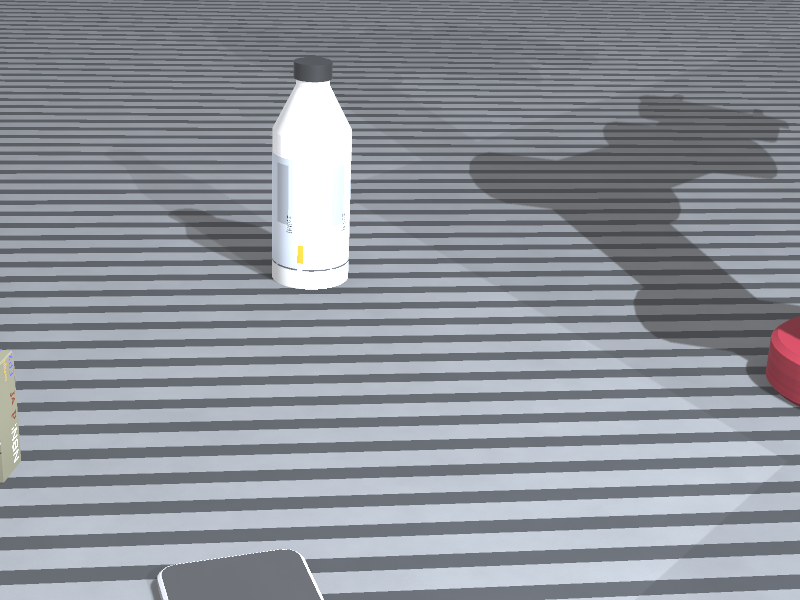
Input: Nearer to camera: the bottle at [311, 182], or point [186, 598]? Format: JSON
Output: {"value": "point [186, 598]"}
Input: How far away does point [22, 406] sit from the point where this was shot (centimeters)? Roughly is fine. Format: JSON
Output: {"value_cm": 88}
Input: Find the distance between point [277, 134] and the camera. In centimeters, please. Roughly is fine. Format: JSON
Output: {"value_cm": 105}
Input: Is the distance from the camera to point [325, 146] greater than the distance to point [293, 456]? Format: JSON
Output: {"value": true}
